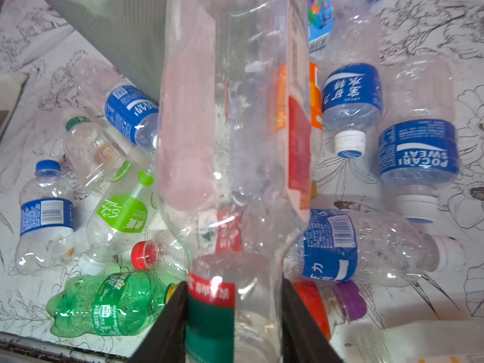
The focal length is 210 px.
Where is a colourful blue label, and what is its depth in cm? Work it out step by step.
Position in the image: (331, 256)
Opposite edges: (304, 244), (356, 245)
Span in pixels = sqrt((356 - 304)**2 + (245 - 244)**2) = 52 px
Real span ~ 4.7 cm
Depth = focal length * real span / span in pixels = 210 * 4.7 / 52 = 19.0 cm
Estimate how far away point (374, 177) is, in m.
0.26
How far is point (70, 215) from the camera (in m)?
0.32
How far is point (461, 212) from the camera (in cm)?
22.8
